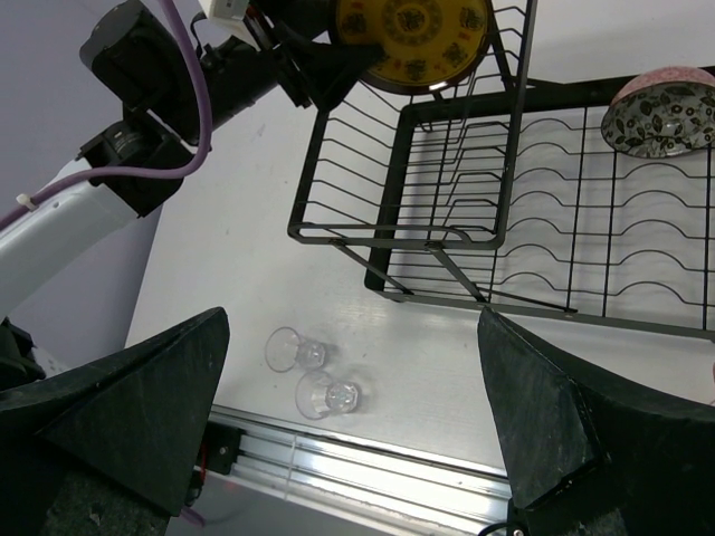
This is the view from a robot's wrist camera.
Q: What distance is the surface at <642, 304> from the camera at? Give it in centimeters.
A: 46.7 centimeters
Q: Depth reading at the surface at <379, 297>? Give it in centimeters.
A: 64.4 centimeters
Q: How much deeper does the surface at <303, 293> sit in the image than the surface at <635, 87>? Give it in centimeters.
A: 27.0 centimeters
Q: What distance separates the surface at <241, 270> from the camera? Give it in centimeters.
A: 79.3 centimeters
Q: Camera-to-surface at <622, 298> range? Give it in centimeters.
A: 47.7 centimeters
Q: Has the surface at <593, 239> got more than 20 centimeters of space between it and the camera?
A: yes
